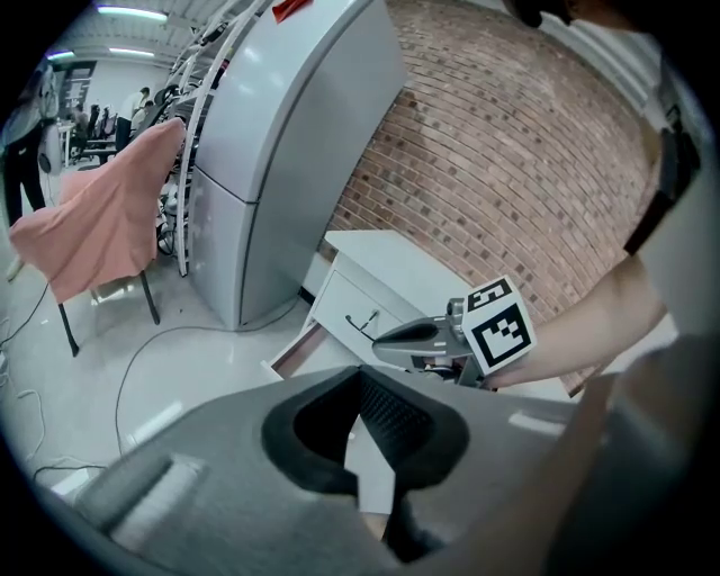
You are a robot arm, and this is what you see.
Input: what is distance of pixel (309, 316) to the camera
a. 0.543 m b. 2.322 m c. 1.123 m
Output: a
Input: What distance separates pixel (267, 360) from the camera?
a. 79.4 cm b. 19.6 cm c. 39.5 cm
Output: a
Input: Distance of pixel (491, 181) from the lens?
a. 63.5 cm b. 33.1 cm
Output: a
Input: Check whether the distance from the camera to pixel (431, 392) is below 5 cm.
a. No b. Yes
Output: a
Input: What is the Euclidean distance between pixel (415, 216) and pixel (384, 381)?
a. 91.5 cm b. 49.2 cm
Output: a
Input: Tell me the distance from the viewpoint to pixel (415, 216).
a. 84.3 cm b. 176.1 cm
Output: a
